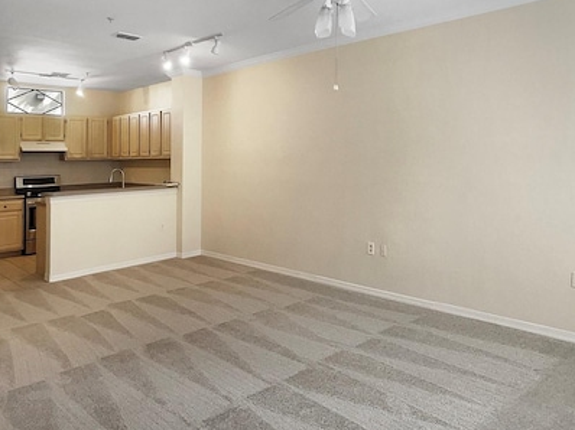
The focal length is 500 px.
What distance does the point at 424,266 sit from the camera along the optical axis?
5081 millimetres

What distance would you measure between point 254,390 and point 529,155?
305 centimetres

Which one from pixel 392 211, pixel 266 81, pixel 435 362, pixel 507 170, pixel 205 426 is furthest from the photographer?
pixel 266 81

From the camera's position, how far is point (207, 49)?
6.08 m

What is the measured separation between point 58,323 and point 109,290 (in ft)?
3.79

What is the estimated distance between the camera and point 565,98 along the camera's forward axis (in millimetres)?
4136

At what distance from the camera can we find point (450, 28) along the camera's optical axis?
4.81 m

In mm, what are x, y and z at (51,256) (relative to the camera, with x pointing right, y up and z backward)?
(-2838, -501, -5920)

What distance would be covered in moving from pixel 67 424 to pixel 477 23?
454cm

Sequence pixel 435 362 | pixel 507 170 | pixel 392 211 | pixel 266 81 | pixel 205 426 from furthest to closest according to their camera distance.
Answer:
pixel 266 81 → pixel 392 211 → pixel 507 170 → pixel 435 362 → pixel 205 426

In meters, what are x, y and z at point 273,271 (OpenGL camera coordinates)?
(-0.18, -0.76, -6.55)

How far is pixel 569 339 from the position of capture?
4.13 m

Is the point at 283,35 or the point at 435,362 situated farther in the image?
the point at 283,35

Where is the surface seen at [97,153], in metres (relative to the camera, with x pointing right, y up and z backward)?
(-3.33, 1.06, -8.75)

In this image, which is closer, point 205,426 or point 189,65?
point 205,426

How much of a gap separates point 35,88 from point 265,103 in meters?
4.31

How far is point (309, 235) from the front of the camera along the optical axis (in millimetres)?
6162

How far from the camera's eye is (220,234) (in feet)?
24.2

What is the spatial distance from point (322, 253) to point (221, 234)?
195 cm

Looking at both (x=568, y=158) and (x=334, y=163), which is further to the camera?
(x=334, y=163)

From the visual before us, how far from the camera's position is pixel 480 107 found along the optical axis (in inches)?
183

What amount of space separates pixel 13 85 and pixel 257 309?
5640 mm

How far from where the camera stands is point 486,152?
461 cm
